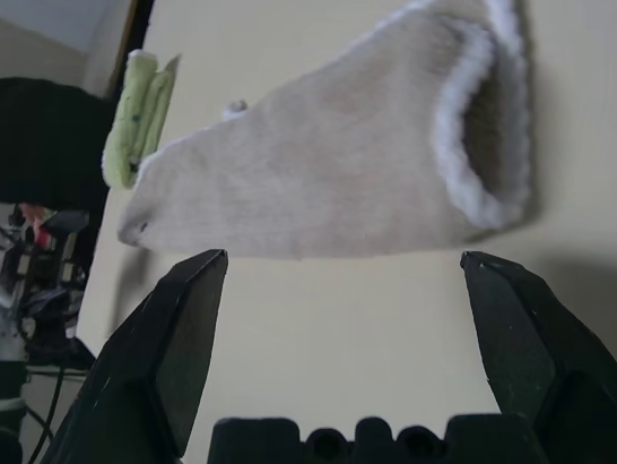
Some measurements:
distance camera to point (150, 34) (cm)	89
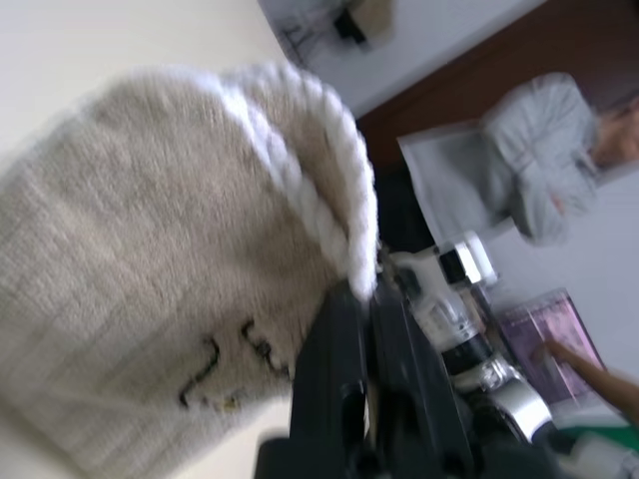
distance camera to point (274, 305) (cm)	18
